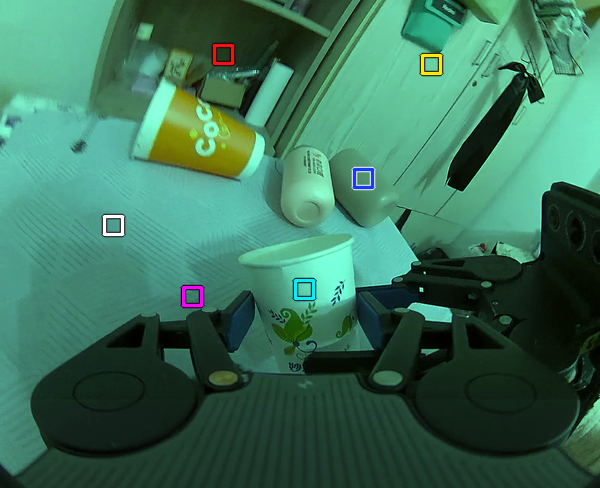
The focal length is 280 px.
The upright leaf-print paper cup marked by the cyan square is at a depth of 0.118 metres.
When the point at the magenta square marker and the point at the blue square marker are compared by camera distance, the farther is the point at the blue square marker.
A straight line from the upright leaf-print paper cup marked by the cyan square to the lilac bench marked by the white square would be 0.173 metres long.
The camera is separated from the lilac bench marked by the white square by 0.189 metres.
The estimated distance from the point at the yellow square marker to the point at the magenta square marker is 0.726 metres.
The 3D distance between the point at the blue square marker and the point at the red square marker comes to 0.654 metres.
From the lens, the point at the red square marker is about 0.705 metres away.
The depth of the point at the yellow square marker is 0.565 metres.
